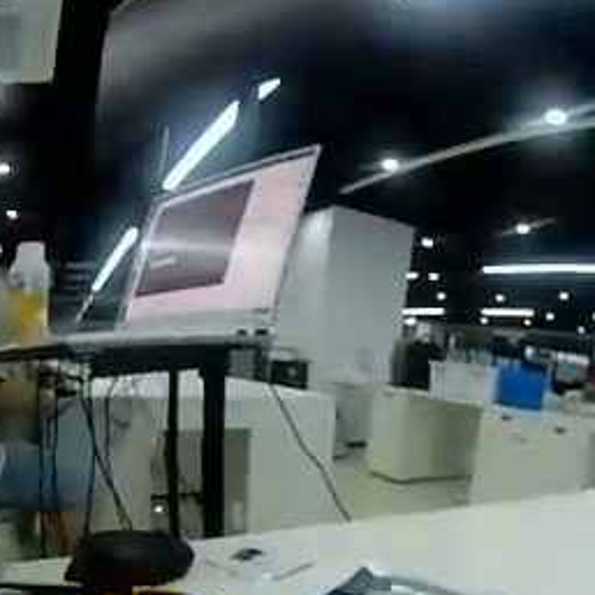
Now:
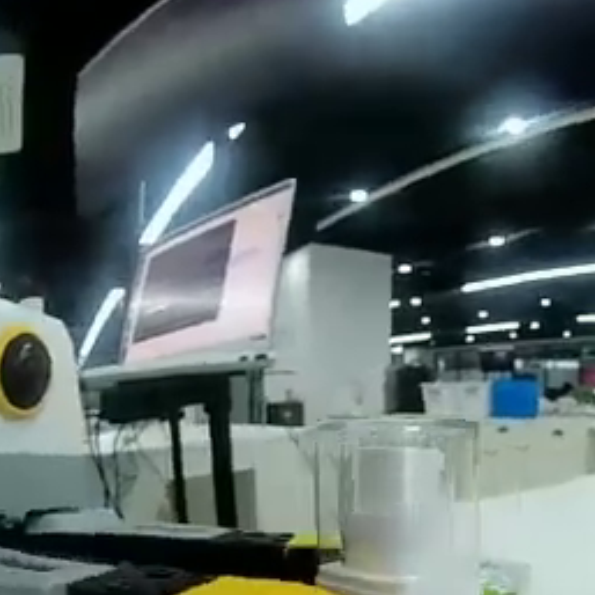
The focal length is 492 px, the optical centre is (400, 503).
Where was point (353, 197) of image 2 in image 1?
[382, 166]
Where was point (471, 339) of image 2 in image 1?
[484, 321]
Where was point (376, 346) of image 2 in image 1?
[388, 315]
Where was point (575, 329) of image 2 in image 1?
[590, 326]
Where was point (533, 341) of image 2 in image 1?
[546, 331]
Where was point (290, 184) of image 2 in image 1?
[315, 150]
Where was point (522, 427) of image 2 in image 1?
[525, 418]
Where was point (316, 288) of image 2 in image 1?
[334, 250]
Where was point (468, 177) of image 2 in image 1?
[500, 161]
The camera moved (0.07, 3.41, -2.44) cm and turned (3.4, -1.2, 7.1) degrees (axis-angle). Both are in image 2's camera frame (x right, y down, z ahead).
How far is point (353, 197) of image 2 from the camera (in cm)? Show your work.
In image 1: (382, 166)
Lens distortion: too large to triangulate
Estimated depth ≈ 364.3 cm
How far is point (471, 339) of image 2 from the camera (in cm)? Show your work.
In image 1: (484, 321)
Lens distortion: too large to triangulate
Estimated depth ≈ 540.4 cm
